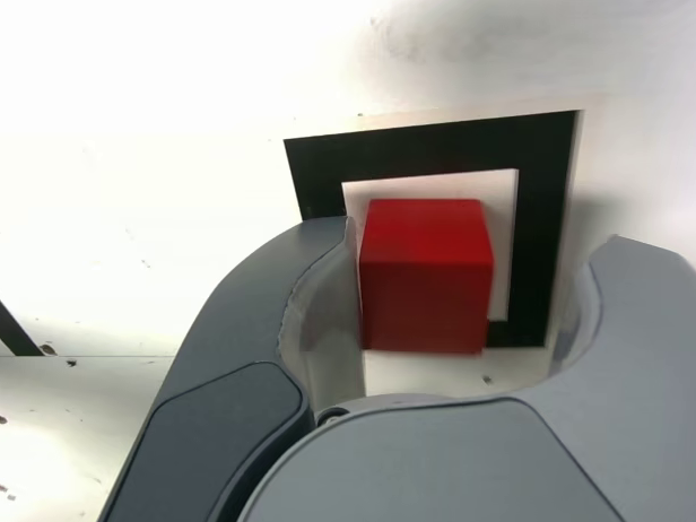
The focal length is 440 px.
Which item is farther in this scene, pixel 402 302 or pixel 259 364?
pixel 402 302

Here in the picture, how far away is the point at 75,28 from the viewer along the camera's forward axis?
0.468 ft

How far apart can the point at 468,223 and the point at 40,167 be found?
0.550 ft

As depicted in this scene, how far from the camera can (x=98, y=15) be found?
0.14m

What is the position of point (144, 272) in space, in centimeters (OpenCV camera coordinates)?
(-9.3, 0.5, 20.2)

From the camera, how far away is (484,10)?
0.12 meters

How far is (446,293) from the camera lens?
0.14 m

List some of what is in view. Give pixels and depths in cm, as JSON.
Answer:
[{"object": "red cube", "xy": [426, 273], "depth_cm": 13.3}]

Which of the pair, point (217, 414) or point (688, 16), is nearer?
point (217, 414)

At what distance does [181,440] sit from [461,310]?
0.309ft

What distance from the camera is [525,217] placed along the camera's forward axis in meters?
0.16

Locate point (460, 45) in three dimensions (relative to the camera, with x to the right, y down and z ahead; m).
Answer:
(0.034, -0.064, 0.131)

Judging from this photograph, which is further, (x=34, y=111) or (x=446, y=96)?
(x=34, y=111)

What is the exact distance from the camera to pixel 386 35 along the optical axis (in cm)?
13.2

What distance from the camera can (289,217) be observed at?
0.571 ft

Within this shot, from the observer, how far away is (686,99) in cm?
13.2

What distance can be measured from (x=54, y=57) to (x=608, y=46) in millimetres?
177

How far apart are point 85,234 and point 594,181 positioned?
205 millimetres
